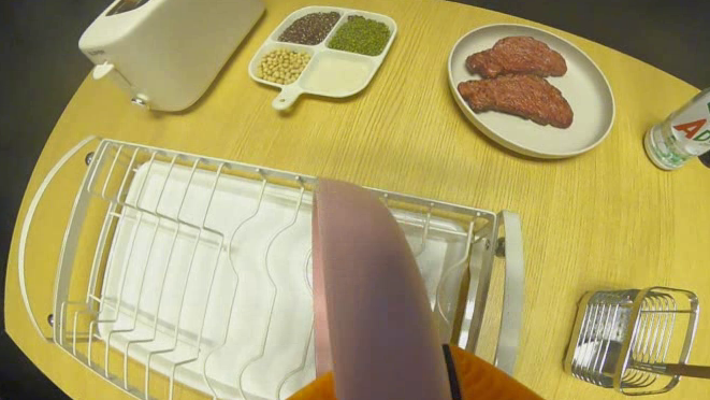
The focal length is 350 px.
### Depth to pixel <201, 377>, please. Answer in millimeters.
282 mm

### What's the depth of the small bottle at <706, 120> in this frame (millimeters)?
208 mm

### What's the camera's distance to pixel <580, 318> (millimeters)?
252 mm

